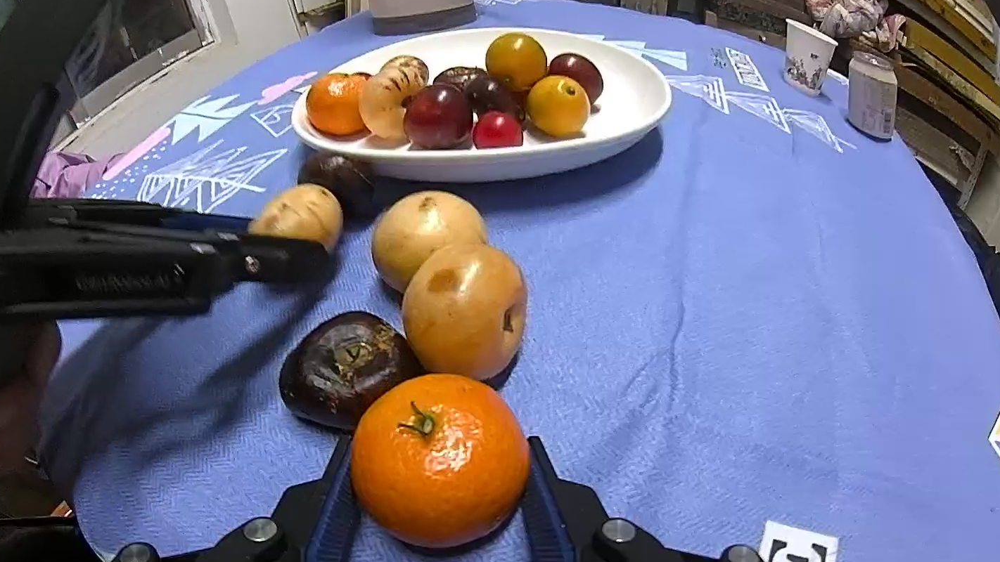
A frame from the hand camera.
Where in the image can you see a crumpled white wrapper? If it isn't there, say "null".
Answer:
null
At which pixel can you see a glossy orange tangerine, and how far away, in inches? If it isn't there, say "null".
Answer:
(440, 458), 3.6 inches
